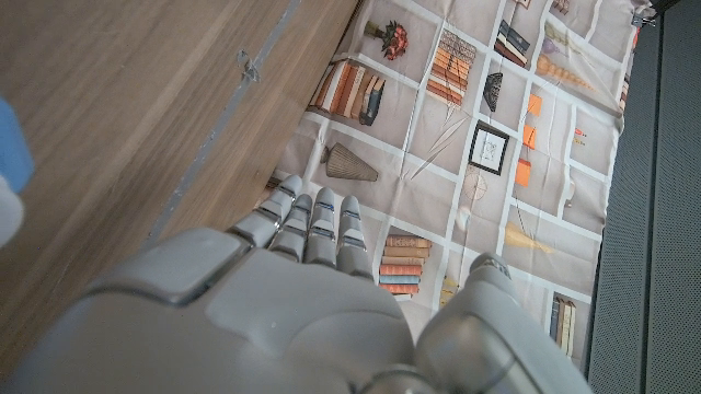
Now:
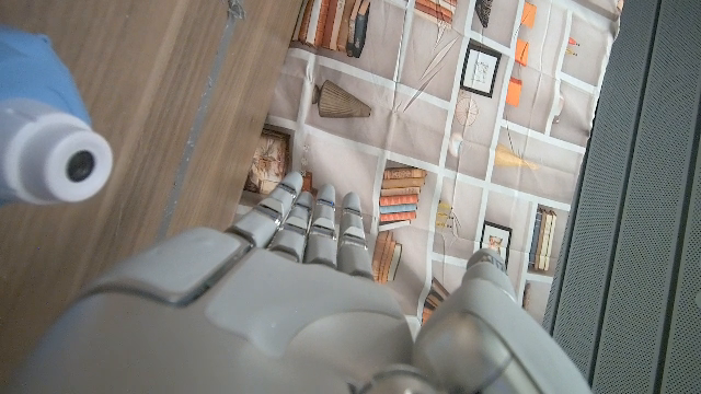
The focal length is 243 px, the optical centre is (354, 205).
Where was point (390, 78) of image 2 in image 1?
[399, 147]
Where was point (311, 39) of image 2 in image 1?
[327, 106]
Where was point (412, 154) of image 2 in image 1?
[418, 223]
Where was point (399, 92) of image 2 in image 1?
[407, 161]
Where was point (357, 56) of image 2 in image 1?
[369, 124]
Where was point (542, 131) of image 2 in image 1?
[554, 214]
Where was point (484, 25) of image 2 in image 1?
[492, 110]
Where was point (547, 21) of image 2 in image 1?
[552, 112]
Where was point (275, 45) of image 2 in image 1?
[291, 107]
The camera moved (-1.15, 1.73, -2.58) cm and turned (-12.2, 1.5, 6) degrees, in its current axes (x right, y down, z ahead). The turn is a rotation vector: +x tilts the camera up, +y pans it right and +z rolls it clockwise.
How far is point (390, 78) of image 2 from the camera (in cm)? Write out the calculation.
Match in image 1: (399, 147)
Lens distortion: small, but non-square pixels can throw off triangulation
Estimated depth: about 56.2 cm
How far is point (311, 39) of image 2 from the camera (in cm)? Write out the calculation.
Match in image 1: (327, 106)
Lens distortion: small, but non-square pixels can throw off triangulation
Estimated depth: about 52.7 cm
